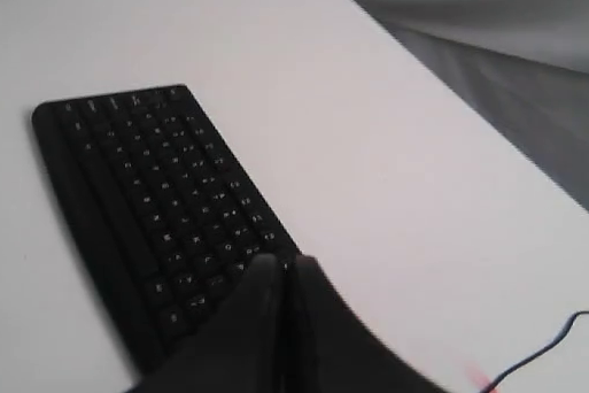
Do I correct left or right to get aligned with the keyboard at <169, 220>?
left
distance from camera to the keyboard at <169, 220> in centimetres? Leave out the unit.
42.2
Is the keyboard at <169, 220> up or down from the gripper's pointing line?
down
